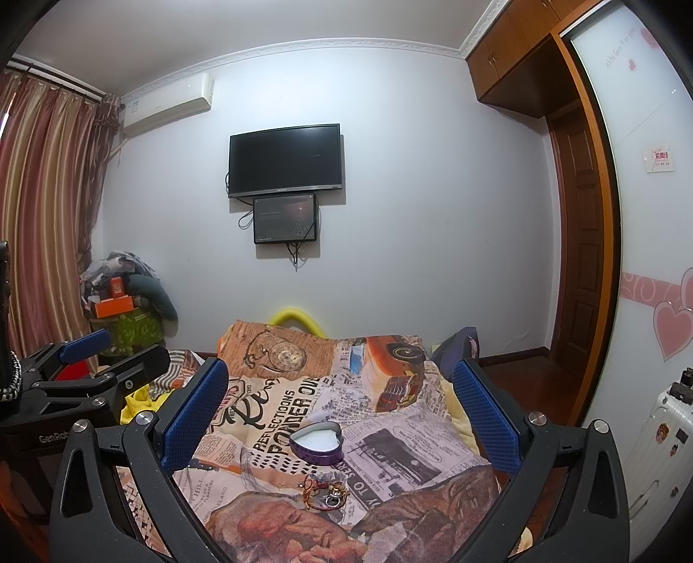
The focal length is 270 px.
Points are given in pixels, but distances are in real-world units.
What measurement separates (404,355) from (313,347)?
13.63 inches

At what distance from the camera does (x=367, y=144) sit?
1558mm

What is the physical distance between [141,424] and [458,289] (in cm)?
186.5

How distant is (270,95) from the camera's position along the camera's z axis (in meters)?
1.499

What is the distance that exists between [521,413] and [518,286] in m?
2.080

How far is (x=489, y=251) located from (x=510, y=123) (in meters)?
1.100

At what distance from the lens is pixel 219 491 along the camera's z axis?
27.9 cm

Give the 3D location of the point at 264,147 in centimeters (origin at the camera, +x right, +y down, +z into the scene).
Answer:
(-46.6, -88.3, 150.0)

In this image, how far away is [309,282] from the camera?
1.702m

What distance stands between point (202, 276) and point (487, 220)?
202.8 cm

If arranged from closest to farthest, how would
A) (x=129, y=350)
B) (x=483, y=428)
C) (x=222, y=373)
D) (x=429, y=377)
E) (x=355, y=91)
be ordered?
1. (x=483, y=428)
2. (x=222, y=373)
3. (x=429, y=377)
4. (x=129, y=350)
5. (x=355, y=91)

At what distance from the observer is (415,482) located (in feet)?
1.034

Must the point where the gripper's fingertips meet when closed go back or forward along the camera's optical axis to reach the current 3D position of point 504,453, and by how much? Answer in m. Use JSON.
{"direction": "back", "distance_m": 0.065}

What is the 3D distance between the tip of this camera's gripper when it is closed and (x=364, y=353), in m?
0.878

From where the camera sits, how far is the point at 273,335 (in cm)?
94.2

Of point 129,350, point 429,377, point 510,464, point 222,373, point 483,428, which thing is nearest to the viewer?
point 510,464

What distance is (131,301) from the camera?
133.7 centimetres

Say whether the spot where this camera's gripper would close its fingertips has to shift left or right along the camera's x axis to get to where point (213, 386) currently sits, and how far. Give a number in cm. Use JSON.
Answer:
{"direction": "left", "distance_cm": 5.3}

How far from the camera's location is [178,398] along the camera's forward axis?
7.9 centimetres

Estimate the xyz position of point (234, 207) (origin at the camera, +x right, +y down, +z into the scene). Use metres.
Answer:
(-0.680, -0.525, 1.631)

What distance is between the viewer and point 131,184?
1593mm

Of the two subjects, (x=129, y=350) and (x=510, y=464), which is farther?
(x=129, y=350)

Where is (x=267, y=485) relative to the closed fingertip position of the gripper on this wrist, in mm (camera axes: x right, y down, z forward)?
(-110, 274, 193)

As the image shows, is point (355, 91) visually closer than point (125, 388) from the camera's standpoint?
No

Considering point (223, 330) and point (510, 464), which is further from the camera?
point (223, 330)

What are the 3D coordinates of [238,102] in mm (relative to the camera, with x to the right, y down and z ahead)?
(-721, -1331, 1507)

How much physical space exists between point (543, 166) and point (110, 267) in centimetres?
335.3
